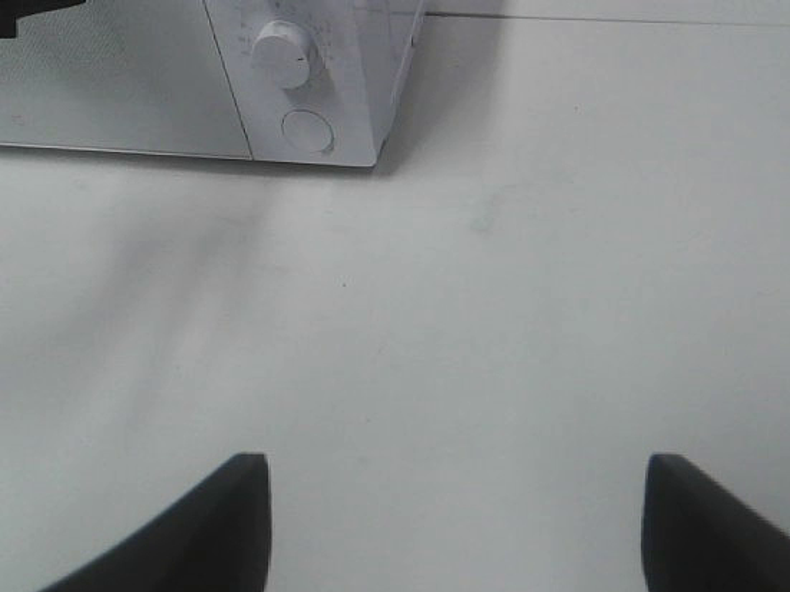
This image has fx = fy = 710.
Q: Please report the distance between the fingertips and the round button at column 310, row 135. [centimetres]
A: 42.7
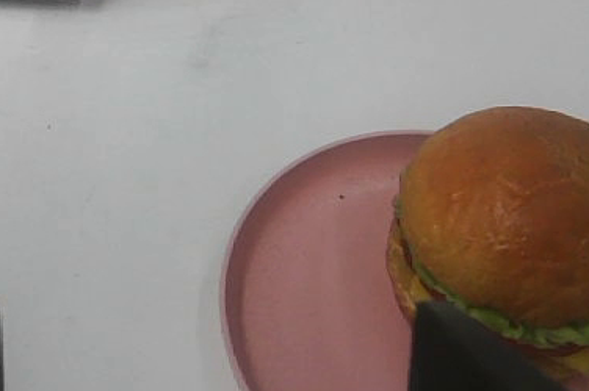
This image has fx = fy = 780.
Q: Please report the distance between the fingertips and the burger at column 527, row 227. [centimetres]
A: 19.4
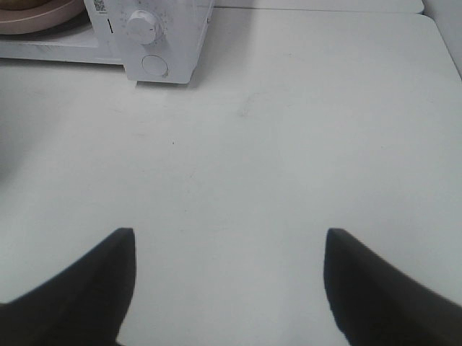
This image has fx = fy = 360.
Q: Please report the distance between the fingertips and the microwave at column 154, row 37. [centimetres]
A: 38.6
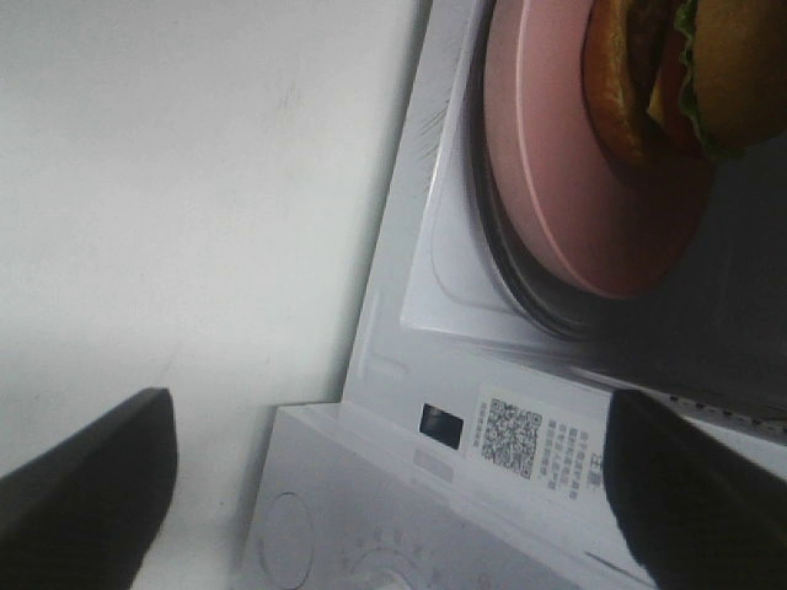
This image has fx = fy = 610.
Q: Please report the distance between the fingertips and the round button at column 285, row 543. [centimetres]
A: 16.7
